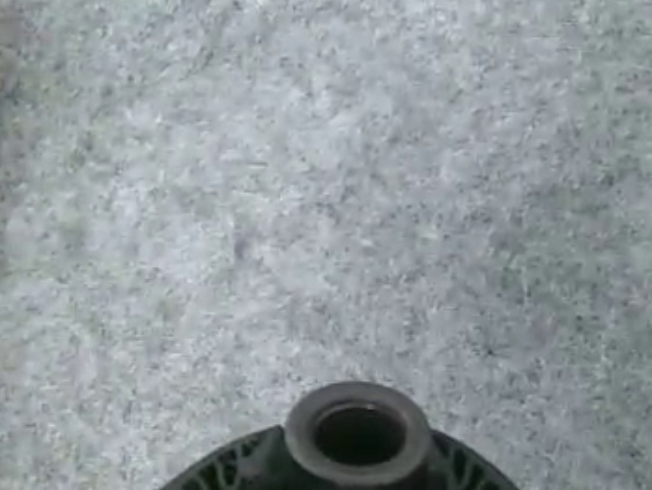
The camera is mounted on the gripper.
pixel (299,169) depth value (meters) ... 0.260
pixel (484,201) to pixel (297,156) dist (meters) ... 0.061
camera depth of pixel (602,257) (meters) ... 0.220
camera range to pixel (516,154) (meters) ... 0.237
